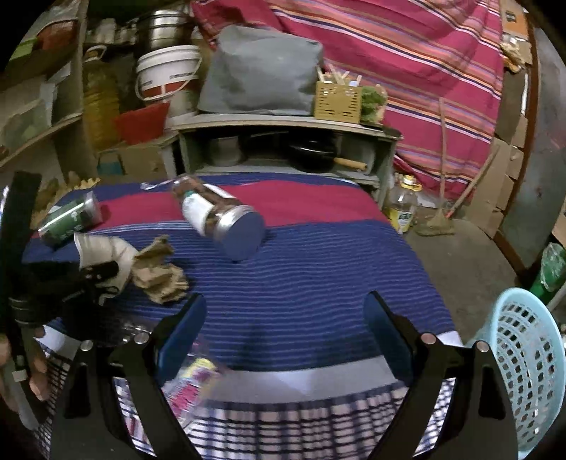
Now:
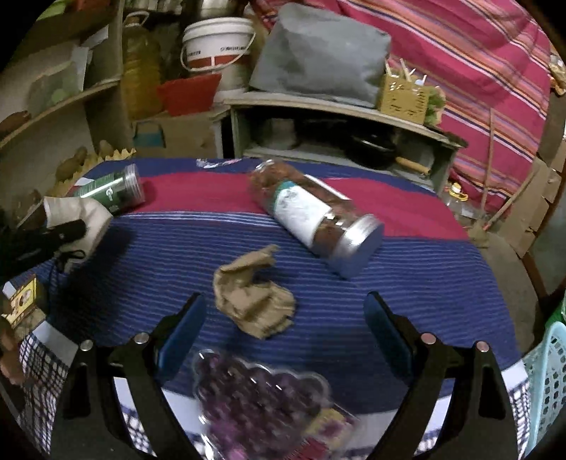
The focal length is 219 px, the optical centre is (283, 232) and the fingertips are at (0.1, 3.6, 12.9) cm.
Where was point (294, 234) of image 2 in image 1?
[197, 231]
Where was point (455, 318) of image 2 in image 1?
[347, 289]
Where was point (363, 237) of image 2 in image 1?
[232, 223]
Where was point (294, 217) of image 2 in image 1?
[192, 217]
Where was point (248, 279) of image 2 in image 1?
[157, 264]
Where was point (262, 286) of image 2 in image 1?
[164, 267]
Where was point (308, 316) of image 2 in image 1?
[201, 290]
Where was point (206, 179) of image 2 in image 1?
[146, 198]
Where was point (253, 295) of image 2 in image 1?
[155, 273]
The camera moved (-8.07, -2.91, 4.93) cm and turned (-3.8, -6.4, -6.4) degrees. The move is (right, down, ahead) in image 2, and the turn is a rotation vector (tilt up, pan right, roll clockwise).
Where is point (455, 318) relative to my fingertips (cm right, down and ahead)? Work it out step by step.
Same point in image 1: (347, 289)
Lens distortion: too large to triangulate
Depth by eye ≈ 14.0 cm
Right of the camera ≈ 15.5 cm
Down from the camera ≈ 7.8 cm
From the fingertips = (right, down, depth) − fingertips = (15.5, 7.8, 14.0) − (0.1, 3.6, 12.9) = (15.4, 4.2, 1.1) cm
If I closed now, would that point be between the fingertips? no
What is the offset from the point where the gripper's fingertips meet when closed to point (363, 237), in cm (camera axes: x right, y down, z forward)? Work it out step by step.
Same point in image 1: (232, 223)
Lens distortion: small
Corrected for the turn = (232, 223) rotated by (3.8, 6.4, 6.4) degrees = (259, 205)
Disparity in x = 259 − 363 = -104 px
Pixels from centre = 259 − 283 = -24 px
Depth = (focal length × move right − pixels from centre × move ahead) ÷ disparity = (219 × (-8.07) − (-24) × 4.93) ÷ (-104) = (-1767.33 − (-118.32)) ÷ (-104) = -1649.01 ÷ (-104) = 15.9 cm
Right of the camera ≈ 6.1 cm
Down from the camera ≈ 0.3 cm
From the fingertips = (right, down, depth) − fingertips = (6.1, 0.3, 15.9) − (0.1, 3.6, 12.9) = (6.0, -3.3, 3.0) cm
If I closed now, would that point be between the fingertips? no
